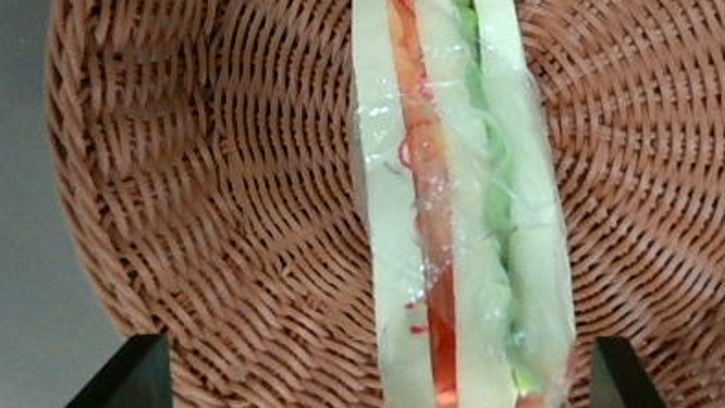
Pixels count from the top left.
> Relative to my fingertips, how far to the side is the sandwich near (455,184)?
right: 0.6 inches
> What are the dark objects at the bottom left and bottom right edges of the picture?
Gripper fingers
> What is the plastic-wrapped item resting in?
It is resting in a round woven basket.
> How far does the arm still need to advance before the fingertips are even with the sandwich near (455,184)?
~0.9 inches
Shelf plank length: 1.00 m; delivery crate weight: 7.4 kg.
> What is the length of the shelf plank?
The shelf plank is 1.00 m long.
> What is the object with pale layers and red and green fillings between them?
It is a sandwich.
